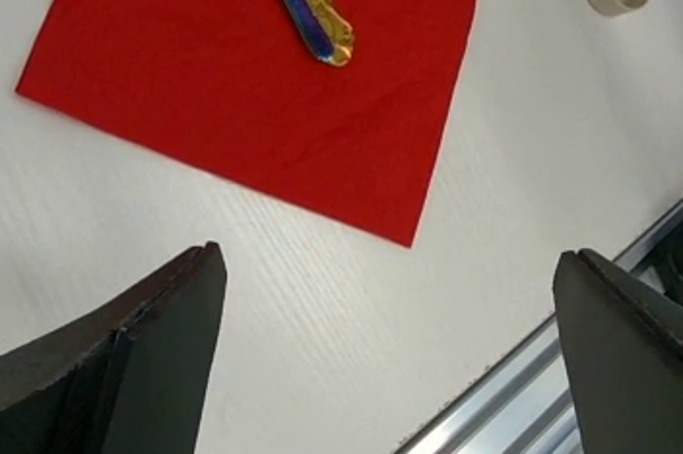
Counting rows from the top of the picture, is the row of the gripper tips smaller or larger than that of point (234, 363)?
smaller
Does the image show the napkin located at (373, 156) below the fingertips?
no
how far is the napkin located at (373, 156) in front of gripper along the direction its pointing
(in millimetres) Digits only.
176
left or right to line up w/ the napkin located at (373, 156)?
left
